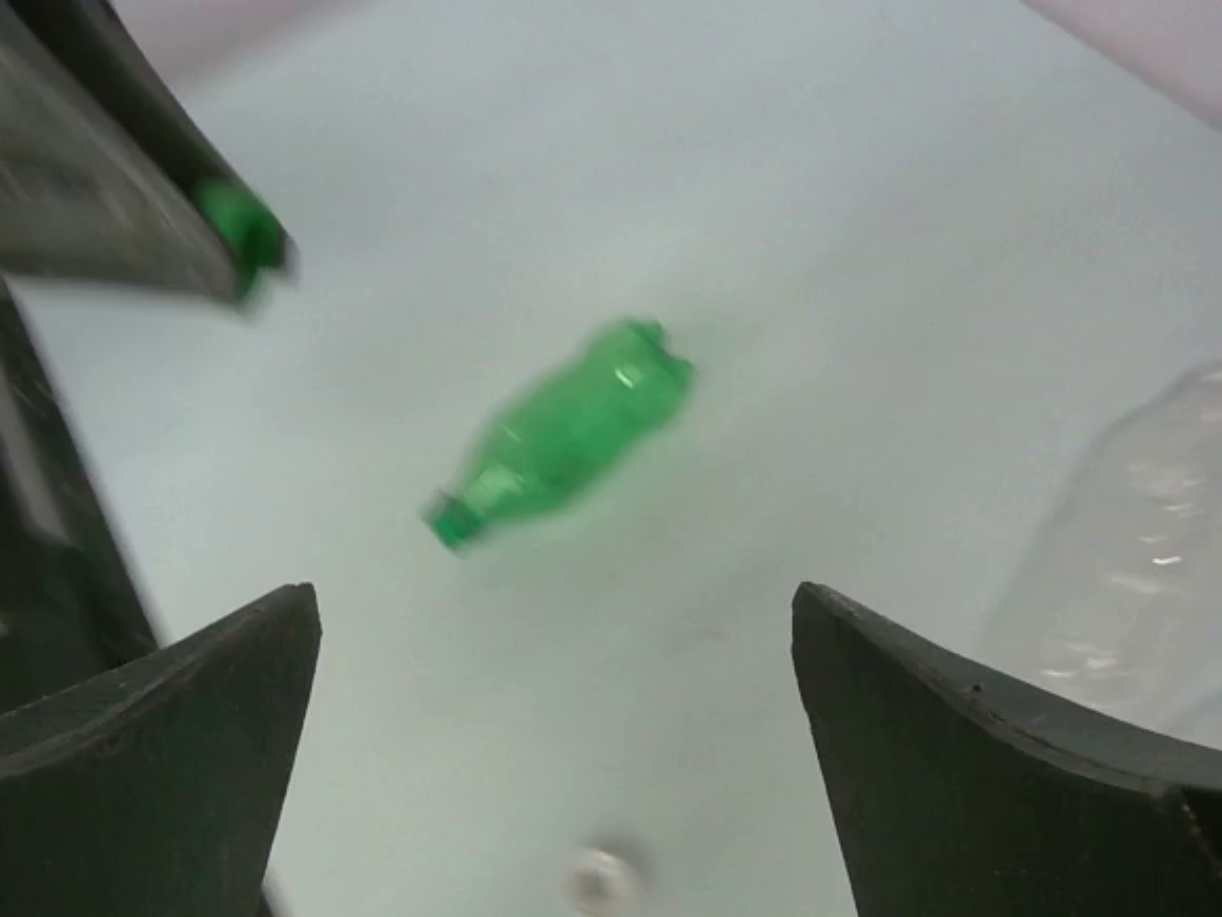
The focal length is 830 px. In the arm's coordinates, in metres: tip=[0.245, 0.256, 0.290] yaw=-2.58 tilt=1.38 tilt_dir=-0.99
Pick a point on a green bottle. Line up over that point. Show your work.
Green bottle: at (563, 433)
Where the gripper would land: (633, 818)
Gap right in the picture ≈ -0.023 m
Gap up in the picture ≈ 0.178 m
Picture right, in the arm's axes = (cos(yaw), sin(yaw)) = (cos(-2.58), sin(-2.58)) = (-0.846, -0.533)
Picture up, in the arm's axes = (-sin(yaw), cos(yaw)) = (0.533, -0.846)
Move = gap right × picture right + gap up × picture up = -0.023 × (-0.846, -0.533) + 0.178 × (0.533, -0.846) = (0.114, -0.138) m
New position = tip + move = (0.245, 0.256) + (0.114, -0.138) = (0.359, 0.118) m
Distance to move = √(0.114² + (-0.138)²) = 0.179 m
Already lined up (within 0.02 m)? 0.179 ≥ 0.02, so no
